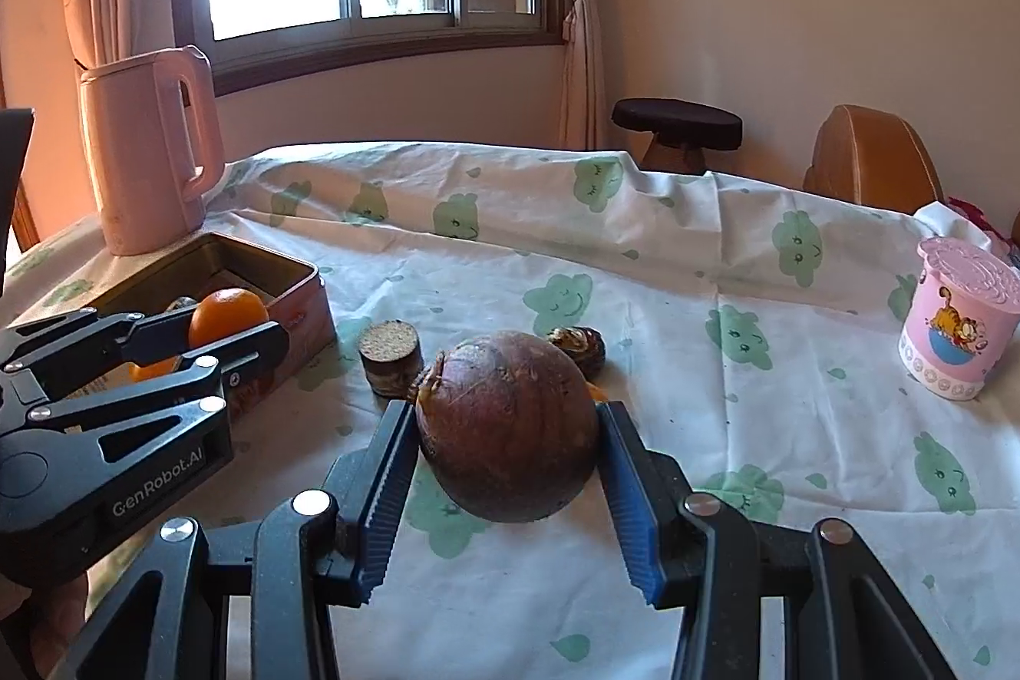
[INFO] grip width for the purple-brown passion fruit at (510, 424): 4 centimetres
